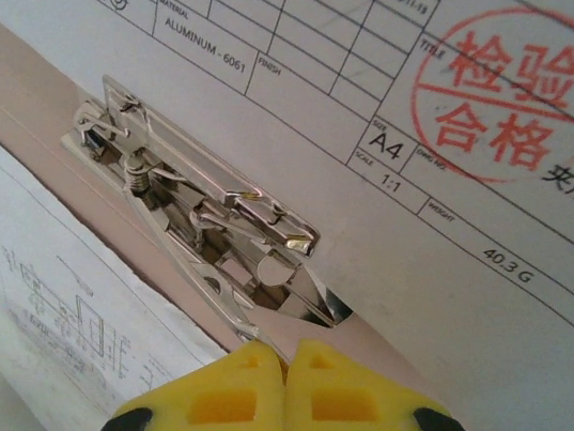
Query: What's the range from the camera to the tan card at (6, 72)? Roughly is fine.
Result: 15 cm
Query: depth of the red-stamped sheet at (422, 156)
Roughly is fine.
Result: 7 cm
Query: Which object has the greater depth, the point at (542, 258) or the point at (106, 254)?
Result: The point at (106, 254)
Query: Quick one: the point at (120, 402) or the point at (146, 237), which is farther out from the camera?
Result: The point at (120, 402)
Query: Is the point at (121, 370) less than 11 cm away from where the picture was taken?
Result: No
